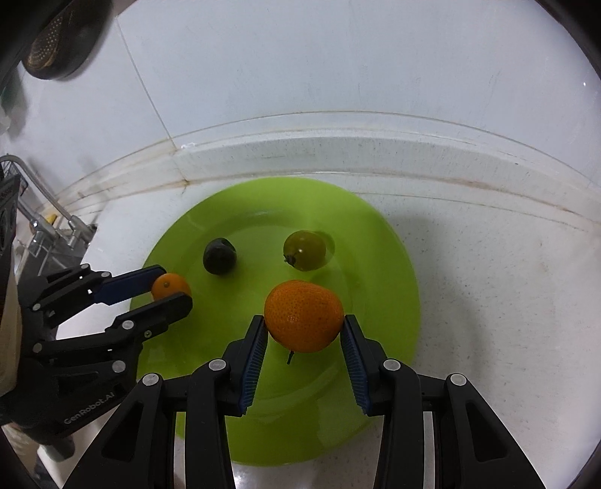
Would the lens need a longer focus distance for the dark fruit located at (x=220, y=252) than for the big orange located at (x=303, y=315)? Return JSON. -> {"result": "yes"}
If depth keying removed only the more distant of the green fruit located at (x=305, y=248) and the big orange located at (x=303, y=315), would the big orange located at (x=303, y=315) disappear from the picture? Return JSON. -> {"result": "no"}
